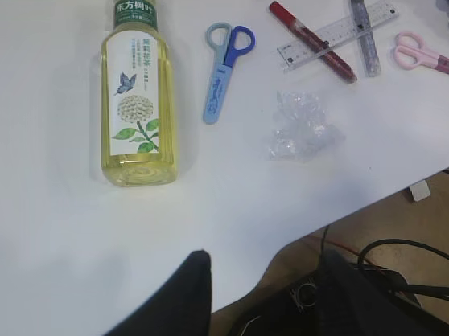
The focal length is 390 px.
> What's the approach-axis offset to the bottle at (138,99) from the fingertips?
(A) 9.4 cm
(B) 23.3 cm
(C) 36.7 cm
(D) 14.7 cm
B
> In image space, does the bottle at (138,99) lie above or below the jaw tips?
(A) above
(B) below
A
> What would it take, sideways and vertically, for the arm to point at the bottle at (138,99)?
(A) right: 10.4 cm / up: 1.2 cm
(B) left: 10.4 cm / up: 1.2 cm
B
